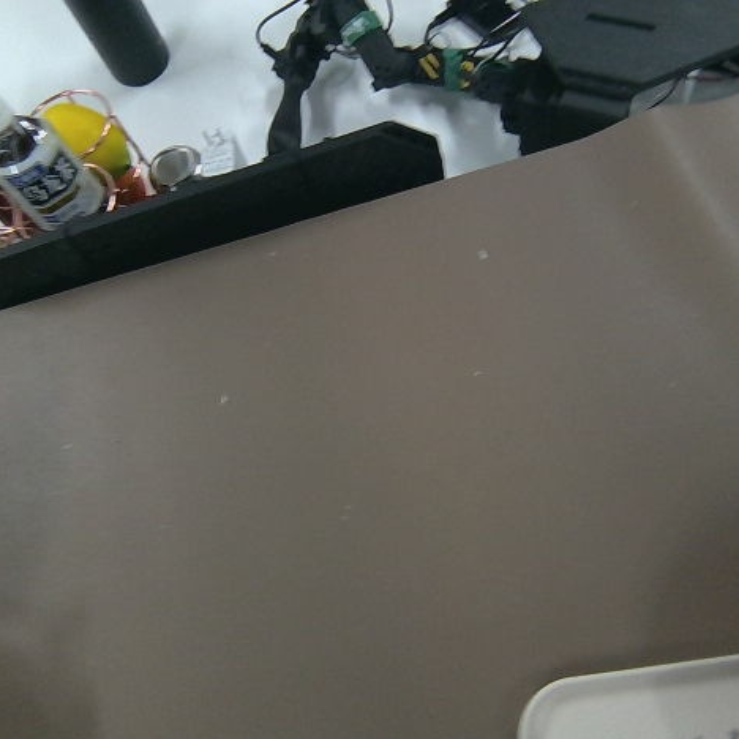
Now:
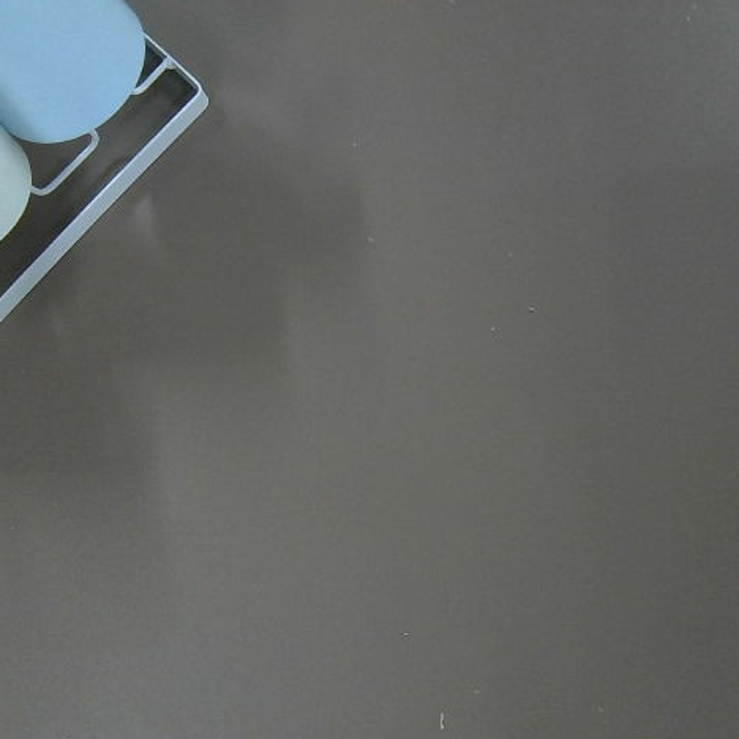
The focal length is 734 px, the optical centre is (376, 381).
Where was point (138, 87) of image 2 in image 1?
out of view
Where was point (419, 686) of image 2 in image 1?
out of view
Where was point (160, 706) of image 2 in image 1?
out of view
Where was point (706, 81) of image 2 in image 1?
[362, 570]
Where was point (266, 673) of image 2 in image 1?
out of view
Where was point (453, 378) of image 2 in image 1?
out of view
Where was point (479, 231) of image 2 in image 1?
[185, 733]
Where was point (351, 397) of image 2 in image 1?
out of view
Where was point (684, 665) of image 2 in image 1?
out of view
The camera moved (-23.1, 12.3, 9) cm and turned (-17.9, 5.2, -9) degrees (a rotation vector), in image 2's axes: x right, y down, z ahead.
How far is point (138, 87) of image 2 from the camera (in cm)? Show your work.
Same point in image 1: out of view, so can't triangulate
Estimated depth: about 39.4 cm
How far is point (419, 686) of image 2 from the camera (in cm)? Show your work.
Same point in image 1: out of view, so can't triangulate
Estimated depth: about 35.8 cm
